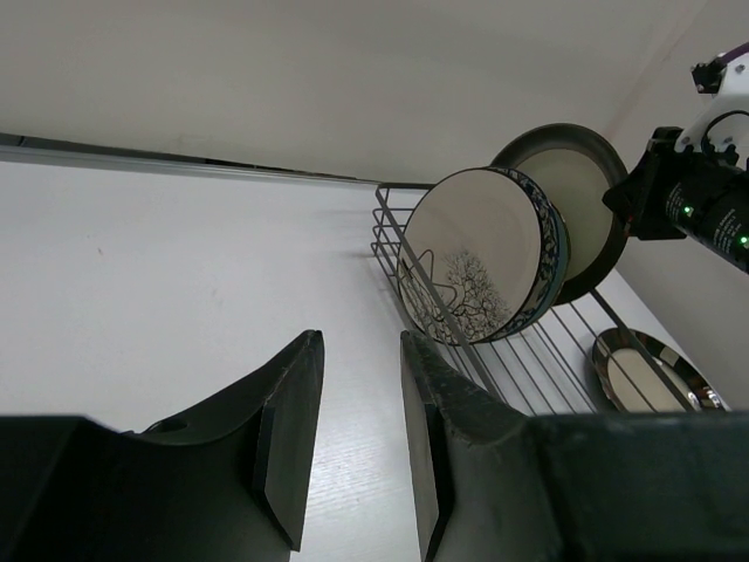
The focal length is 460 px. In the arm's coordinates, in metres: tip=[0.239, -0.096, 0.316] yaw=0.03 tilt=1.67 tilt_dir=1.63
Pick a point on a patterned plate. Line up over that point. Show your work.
Patterned plate: at (482, 233)
Where the gripper would land: below the image
Error right in the image ≈ 0.189 m
Error up in the image ≈ 0.321 m
Image right, in the arm's axes = (cos(yaw), sin(yaw)) = (cos(0.03), sin(0.03)) = (1.000, 0.030)
Image up, in the arm's axes = (-sin(yaw), cos(yaw)) = (-0.030, 1.000)
Move = error right × image right + error up × image up = 0.189 × (1.000, 0.030) + 0.321 × (-0.030, 1.000) = (0.179, 0.327) m
Target = tip + move = (0.239, -0.096) + (0.179, 0.327) = (0.418, 0.231) m
Length of the move = √(0.179² + 0.327²) = 0.373 m
Lined up already (within 0.02 m)? 0.373 ≥ 0.02, so no
